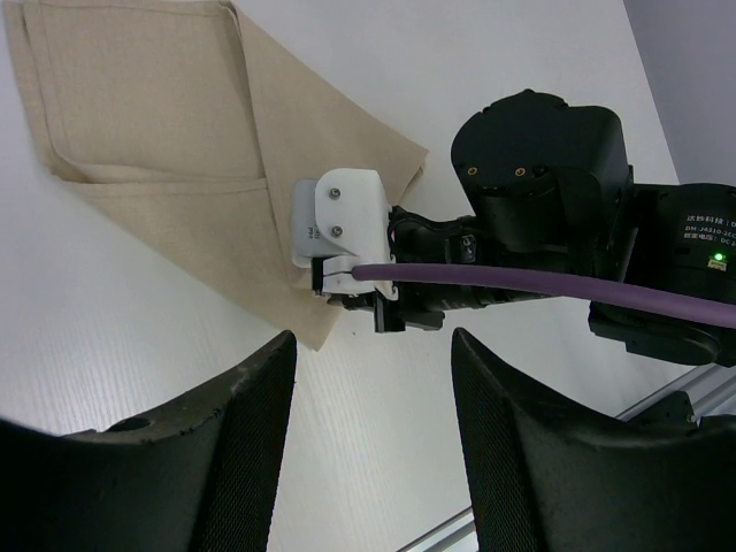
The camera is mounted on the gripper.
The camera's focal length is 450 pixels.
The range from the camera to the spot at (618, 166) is 7.7 inches.
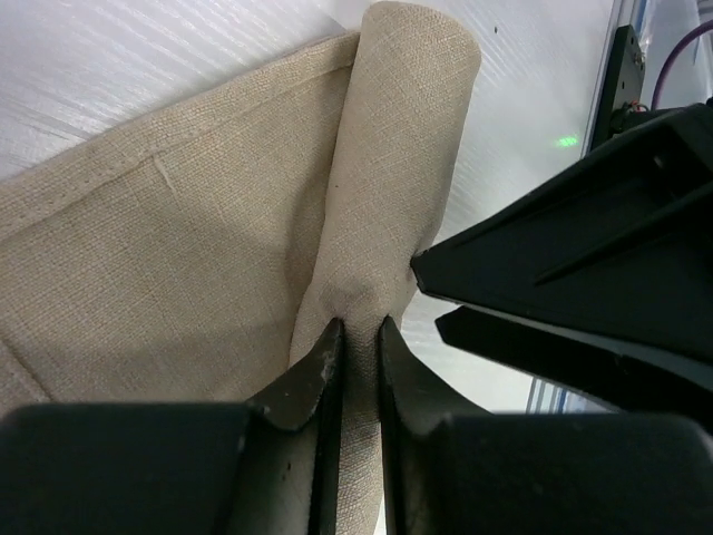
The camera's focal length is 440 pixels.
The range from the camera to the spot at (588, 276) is 4.5 inches.
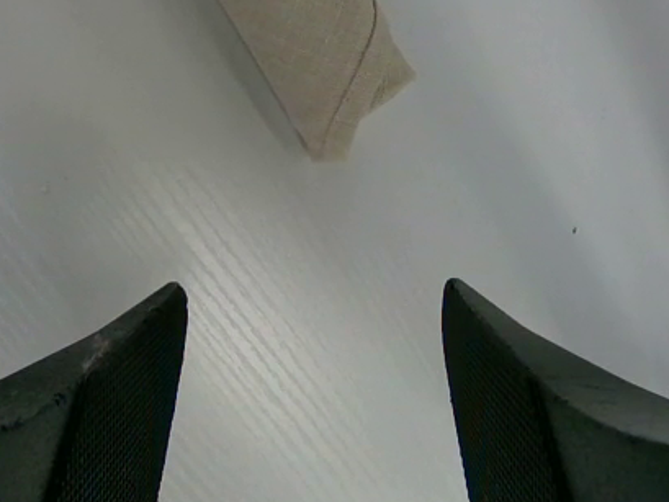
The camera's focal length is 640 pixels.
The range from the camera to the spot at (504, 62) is 12.5 inches.
